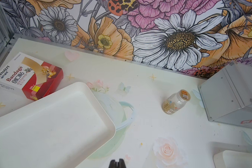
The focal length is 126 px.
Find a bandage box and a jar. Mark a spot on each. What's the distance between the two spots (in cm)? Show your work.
Bandage box: at (29, 76), depth: about 34.5 cm
Jar: at (175, 102), depth: about 41.2 cm
Gap in the image plane: about 43.6 cm
Depth gap = 41.2 - 34.5 = 6.7 cm
Distance = sqrt(gap in the image plane^2 + depth gap^2) = sqrt(43.6^2 + 6.7^2) = 44.1 cm
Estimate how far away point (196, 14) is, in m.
0.406
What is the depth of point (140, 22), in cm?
43.7
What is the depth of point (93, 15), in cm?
42.6
